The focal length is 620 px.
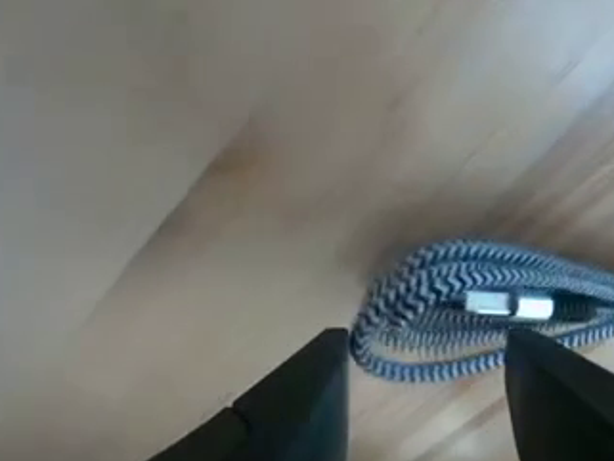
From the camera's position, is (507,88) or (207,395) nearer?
(507,88)

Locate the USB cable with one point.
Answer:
(563, 303)

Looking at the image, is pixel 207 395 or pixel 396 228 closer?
pixel 396 228

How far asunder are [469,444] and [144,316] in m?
0.13

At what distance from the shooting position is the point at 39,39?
0.07m

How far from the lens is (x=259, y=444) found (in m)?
0.07

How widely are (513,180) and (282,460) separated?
0.219 feet

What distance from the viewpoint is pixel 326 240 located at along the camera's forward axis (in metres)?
0.10

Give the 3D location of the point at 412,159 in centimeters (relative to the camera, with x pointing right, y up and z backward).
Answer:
(1.7, 1.1, -9.6)

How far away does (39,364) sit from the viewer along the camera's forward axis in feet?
0.34

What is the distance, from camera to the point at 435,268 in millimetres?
112

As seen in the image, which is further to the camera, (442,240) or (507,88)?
(442,240)

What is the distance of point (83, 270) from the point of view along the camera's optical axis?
9.3cm

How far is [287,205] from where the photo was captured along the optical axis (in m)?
0.10

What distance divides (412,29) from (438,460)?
6.19 inches

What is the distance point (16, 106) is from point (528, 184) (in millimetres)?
80

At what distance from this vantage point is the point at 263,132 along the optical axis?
3.33 inches

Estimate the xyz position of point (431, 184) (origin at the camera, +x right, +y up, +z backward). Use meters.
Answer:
(0.021, 0.008, -0.101)
